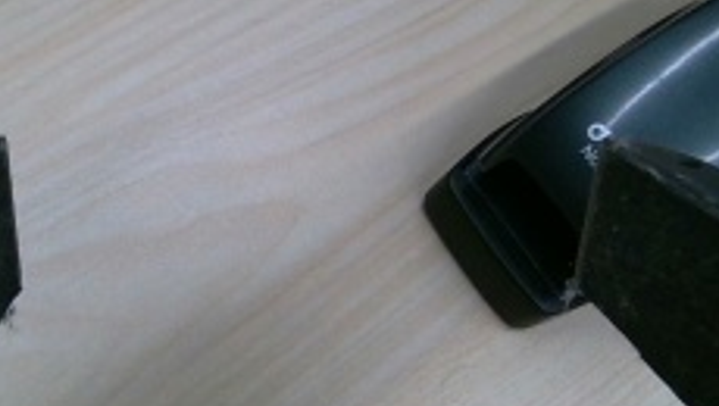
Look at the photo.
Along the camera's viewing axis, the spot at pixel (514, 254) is 7 inches out.
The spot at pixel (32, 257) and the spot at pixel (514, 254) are 5 inches apart.
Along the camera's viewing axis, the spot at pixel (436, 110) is 8 inches out.
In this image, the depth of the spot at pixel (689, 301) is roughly 3 inches.
